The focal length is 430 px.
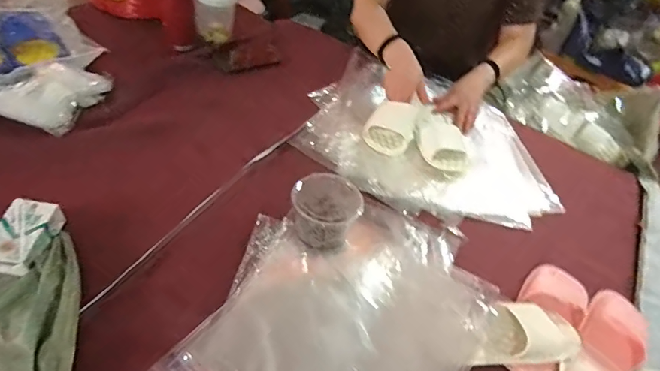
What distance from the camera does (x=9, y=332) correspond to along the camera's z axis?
533 mm

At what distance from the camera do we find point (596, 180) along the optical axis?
0.98 m

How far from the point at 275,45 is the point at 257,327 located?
72.9 cm

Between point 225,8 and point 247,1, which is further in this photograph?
point 247,1

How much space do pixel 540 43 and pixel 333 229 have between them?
1.58 metres

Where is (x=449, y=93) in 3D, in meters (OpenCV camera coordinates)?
(0.280, -0.215, 1.037)

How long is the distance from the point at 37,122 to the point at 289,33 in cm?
63.0

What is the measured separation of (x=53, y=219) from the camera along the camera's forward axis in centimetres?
62.8

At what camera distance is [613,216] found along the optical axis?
2.954 ft

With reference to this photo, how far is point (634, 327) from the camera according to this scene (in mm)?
678

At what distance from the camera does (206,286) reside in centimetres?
65.2

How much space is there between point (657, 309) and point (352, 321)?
532 mm

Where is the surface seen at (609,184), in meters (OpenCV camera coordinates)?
(0.615, -0.001, 0.974)

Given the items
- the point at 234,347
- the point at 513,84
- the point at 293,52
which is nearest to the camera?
the point at 234,347

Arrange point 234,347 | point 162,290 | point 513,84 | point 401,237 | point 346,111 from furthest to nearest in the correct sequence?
1. point 513,84
2. point 346,111
3. point 401,237
4. point 162,290
5. point 234,347

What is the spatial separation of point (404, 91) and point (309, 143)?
0.23 meters

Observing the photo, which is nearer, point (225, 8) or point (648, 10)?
point (225, 8)

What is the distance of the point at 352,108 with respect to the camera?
0.96 m

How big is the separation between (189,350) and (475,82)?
841mm

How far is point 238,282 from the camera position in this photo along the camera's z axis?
637 millimetres

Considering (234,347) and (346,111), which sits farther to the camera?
(346,111)

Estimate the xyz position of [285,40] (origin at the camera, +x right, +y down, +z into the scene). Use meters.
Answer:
(-0.114, -0.367, 1.114)

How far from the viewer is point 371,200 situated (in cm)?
78.8
